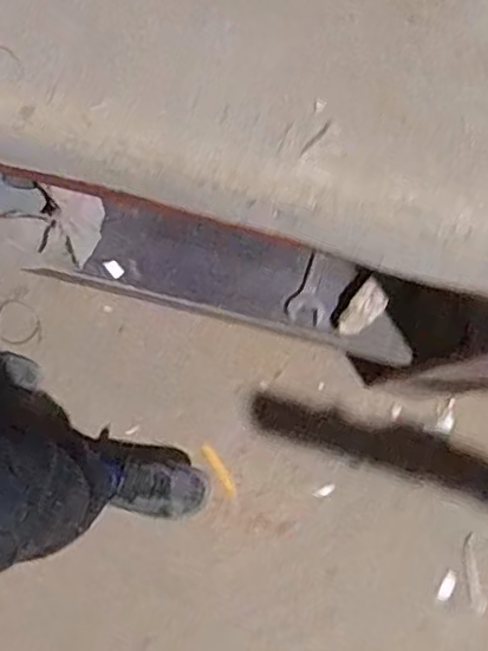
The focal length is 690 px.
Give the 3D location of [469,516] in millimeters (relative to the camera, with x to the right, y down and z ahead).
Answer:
(465, 378, 1549)

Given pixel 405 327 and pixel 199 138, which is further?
pixel 405 327

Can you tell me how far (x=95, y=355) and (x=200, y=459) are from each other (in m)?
0.302

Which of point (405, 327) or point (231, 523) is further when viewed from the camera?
point (231, 523)

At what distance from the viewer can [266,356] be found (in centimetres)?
149.1

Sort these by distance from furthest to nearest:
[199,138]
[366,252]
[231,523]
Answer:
[231,523], [366,252], [199,138]

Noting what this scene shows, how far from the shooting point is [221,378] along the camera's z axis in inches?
59.32

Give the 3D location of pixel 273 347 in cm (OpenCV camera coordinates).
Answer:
(5.9, 3.5, 148.6)

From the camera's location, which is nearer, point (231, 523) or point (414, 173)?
point (414, 173)

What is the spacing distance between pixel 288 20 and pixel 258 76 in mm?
66

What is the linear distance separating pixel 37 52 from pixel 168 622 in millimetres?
1233

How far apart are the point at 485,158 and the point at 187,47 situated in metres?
0.283

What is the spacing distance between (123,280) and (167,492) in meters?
0.415

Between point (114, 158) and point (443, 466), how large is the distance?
3.923 feet

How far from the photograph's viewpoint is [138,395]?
148.4cm

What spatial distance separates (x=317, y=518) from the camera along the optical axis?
1.534 meters

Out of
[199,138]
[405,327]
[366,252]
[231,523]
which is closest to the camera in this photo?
[199,138]

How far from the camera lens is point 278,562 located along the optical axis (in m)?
1.521

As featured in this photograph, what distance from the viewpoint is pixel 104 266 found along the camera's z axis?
1150 millimetres

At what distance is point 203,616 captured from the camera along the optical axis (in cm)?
150.1

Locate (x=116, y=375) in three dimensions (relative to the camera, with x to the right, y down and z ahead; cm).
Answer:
(-26.9, 9.2, 148.0)

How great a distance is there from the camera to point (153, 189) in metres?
0.606

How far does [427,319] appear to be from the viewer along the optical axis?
1.194m
